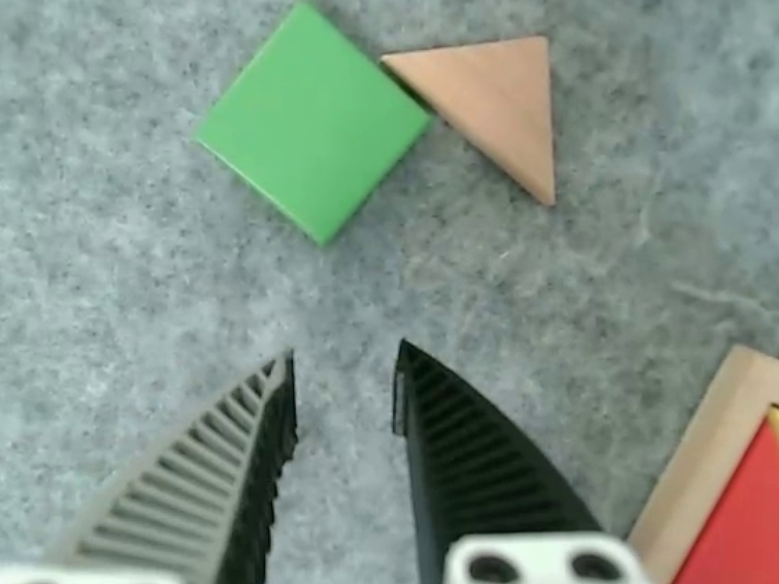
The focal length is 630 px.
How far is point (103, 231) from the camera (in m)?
0.138
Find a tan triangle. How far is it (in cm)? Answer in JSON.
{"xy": [490, 89], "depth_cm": 13.0}
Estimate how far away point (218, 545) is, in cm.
7.9
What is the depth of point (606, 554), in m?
0.074
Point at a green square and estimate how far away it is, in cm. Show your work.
Pixel: (311, 124)
Opposite edges: (247, 67), (378, 179)
Apparent size = sqrt((378 - 247)^2 + (179 - 67)^2) = 172 px
Real size ≈ 3.4 cm
Distance from the camera = focal length * real size / apparent size = 630 * 3.4 / 172 = 12.5 cm
